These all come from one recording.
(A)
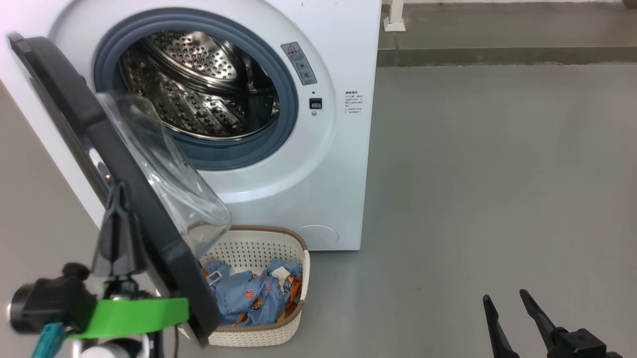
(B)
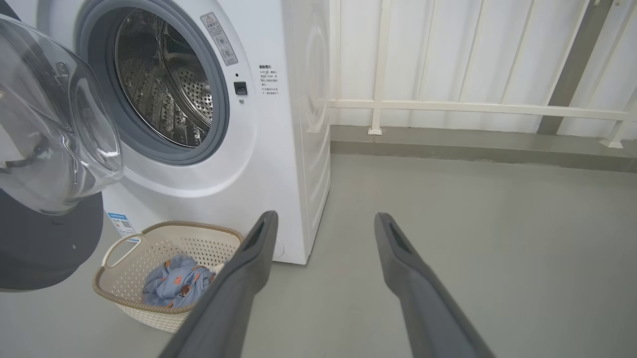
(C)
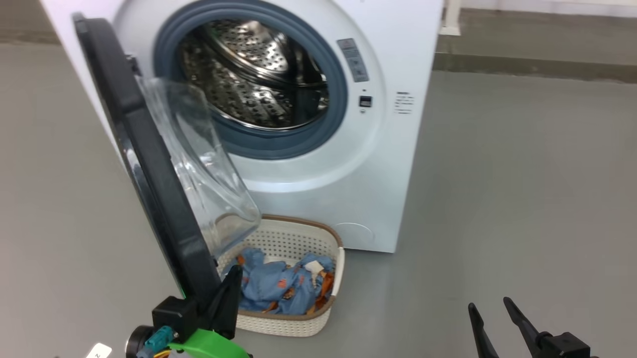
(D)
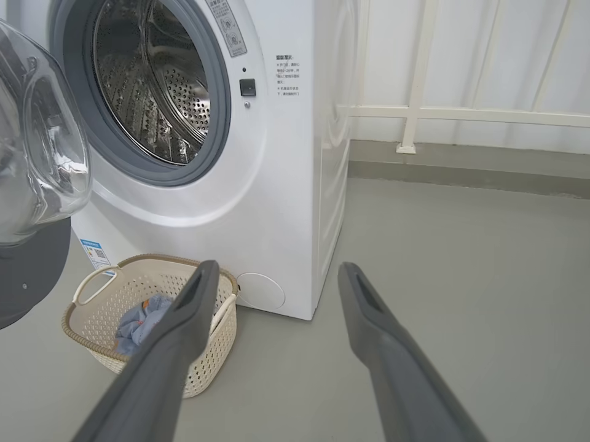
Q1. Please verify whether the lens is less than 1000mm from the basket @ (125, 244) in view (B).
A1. Yes.

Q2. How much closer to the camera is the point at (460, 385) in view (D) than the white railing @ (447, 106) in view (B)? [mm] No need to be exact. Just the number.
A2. 588

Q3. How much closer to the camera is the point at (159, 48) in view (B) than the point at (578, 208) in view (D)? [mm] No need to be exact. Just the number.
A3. 360

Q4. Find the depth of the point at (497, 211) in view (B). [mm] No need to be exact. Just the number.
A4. 764

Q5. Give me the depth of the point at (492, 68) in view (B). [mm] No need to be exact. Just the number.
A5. 976

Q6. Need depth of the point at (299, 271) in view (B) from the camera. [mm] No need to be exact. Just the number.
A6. 603

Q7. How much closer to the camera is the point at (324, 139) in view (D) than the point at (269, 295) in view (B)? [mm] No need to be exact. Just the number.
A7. 109

